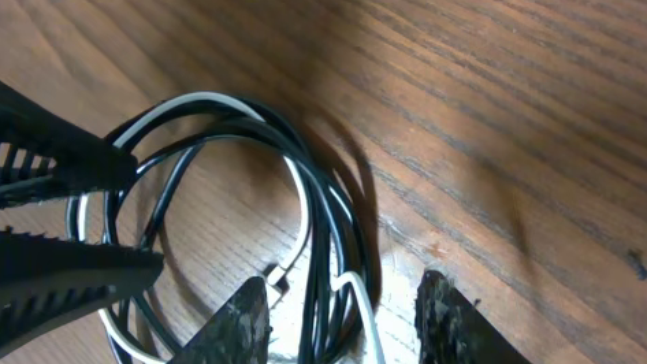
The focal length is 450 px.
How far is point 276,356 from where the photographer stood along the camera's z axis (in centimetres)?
18.4

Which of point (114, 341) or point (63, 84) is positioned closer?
point (114, 341)

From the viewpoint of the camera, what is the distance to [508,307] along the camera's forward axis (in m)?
0.152

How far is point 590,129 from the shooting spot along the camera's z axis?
0.143m

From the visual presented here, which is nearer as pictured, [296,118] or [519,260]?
[519,260]

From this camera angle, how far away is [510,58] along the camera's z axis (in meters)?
0.152

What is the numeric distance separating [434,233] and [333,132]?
0.181 ft

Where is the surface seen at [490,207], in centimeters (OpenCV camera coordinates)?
(5.9, 0.9, 15.5)

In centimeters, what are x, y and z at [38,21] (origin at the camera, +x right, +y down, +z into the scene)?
(-15.7, -8.9, 24.2)

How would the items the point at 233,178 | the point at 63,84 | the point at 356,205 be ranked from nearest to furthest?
the point at 356,205
the point at 233,178
the point at 63,84

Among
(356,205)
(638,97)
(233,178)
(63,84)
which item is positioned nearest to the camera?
(638,97)

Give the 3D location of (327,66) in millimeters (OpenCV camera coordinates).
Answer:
(2, -47, 178)

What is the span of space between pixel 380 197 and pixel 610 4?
0.101m

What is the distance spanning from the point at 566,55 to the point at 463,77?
0.034m

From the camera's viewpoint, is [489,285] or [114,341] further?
[114,341]

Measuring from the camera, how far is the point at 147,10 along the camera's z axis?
0.700 ft

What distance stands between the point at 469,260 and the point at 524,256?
0.71 inches

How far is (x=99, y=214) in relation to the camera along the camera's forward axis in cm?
22.1

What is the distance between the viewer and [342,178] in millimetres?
175

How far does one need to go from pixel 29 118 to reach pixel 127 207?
8.9cm

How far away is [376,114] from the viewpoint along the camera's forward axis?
17.0cm

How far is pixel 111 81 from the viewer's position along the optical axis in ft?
0.726

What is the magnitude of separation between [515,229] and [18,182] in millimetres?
169
